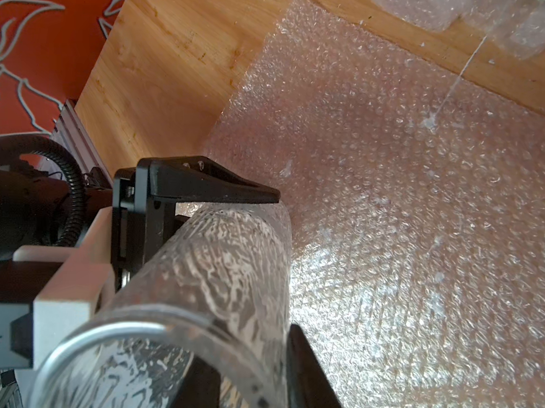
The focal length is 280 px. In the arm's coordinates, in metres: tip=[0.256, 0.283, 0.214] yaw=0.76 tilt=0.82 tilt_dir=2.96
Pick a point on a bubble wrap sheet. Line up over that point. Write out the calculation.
Bubble wrap sheet: at (480, 231)
Going straight down, the gripper lands at: (370, 273)
Error right in the picture ≈ 0.083 m
Error up in the picture ≈ 0.036 m
Picture right, in the arm's axes = (cos(yaw), sin(yaw)) = (cos(0.76), sin(0.76)) = (0.725, 0.689)
Picture up, in the arm's axes = (-sin(yaw), cos(yaw)) = (-0.689, 0.725)
Move = error right · picture right + error up · picture up = 0.083 · (0.725, 0.689) + 0.036 · (-0.689, 0.725) = (0.035, 0.083) m
Target = tip + move = (0.256, 0.283) + (0.035, 0.083) = (0.291, 0.366) m
Length of the move = √(0.035² + 0.083²) = 0.090 m
Lined up already (within 0.02 m)? 0.090 ≥ 0.02, so no
